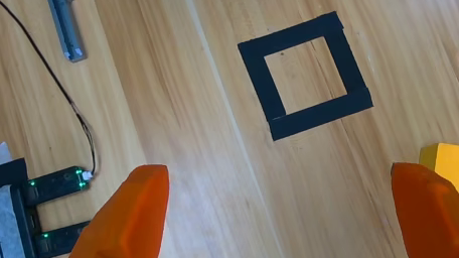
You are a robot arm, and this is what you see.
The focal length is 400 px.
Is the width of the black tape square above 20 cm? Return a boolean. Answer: False
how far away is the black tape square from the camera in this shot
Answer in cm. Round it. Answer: ~38 cm
